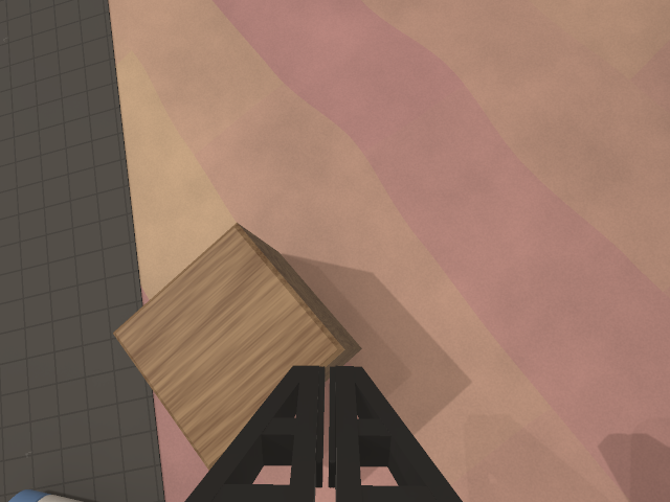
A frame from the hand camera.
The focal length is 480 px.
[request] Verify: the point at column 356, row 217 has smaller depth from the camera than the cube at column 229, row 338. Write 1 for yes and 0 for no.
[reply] 0
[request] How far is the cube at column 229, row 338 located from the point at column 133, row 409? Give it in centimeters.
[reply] 8.4 cm
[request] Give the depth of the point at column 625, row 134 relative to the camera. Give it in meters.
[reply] 0.187 m
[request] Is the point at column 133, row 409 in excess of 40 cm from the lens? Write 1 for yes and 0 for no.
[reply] 0
